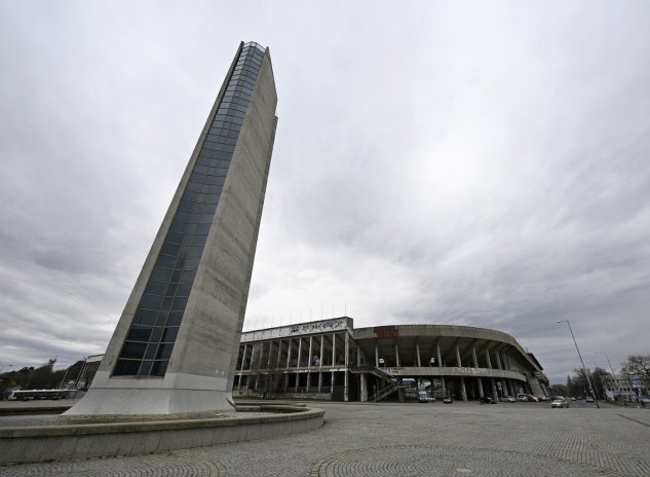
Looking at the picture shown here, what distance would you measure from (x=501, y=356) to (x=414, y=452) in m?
83.0

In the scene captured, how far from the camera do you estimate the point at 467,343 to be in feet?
217

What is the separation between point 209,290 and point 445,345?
197 feet

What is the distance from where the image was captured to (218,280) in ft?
81.1

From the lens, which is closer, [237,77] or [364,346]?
[237,77]

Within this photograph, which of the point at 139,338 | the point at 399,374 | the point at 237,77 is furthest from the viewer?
the point at 399,374

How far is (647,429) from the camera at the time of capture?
15945 millimetres

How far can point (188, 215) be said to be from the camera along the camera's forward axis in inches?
1044

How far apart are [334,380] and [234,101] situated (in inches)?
2051

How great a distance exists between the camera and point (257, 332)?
7381 centimetres

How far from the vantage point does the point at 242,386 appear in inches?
2928

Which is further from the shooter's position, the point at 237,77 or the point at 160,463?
the point at 237,77

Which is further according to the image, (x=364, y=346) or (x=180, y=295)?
(x=364, y=346)

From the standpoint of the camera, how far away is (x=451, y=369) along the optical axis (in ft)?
199

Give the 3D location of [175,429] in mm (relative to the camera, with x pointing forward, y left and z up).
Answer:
(9508, 4737, -6018)

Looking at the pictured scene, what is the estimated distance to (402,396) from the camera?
184 ft

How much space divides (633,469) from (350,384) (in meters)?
59.7

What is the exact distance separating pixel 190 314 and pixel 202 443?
1286 centimetres

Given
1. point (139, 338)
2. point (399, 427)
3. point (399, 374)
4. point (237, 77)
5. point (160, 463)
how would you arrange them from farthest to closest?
point (399, 374), point (237, 77), point (139, 338), point (399, 427), point (160, 463)

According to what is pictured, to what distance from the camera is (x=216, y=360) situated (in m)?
23.6

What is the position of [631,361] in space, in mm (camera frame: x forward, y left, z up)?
(72125, -73343, -29411)

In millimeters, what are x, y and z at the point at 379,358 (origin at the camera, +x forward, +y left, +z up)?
(74188, -13417, -29492)

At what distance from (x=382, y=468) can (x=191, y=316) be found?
1750 cm
